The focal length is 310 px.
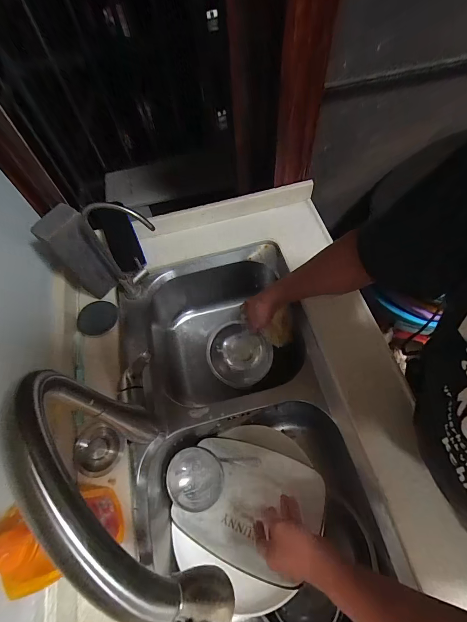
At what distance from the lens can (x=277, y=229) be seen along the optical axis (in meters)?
0.776

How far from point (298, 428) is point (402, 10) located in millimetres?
792

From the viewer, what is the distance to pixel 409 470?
0.491 metres

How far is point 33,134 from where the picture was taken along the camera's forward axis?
125.1 cm

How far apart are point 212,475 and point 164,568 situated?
17.3 centimetres

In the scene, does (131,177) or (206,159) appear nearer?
(206,159)

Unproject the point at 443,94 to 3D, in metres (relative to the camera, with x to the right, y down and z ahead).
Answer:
(0.446, -0.460, 0.654)

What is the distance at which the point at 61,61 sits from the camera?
3.948ft

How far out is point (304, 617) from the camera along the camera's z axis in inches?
19.34

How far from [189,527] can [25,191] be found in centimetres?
74.6

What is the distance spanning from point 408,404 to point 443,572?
230 mm

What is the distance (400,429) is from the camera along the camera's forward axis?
0.510 meters

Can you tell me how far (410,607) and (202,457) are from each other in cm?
41.5

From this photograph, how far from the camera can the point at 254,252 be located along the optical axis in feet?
2.491

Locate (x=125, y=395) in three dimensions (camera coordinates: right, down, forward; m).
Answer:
(-0.183, 0.145, 0.524)

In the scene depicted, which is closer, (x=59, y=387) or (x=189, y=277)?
(x=59, y=387)

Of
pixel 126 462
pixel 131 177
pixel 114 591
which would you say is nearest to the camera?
pixel 114 591

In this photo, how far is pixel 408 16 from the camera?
0.499 metres

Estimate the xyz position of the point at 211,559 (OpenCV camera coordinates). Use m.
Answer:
(-0.039, 0.443, 0.547)

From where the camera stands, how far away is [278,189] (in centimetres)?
74.1

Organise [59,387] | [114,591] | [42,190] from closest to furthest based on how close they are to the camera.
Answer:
1. [114,591]
2. [59,387]
3. [42,190]

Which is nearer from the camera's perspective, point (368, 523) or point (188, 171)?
point (368, 523)

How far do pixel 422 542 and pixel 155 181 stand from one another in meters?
1.388
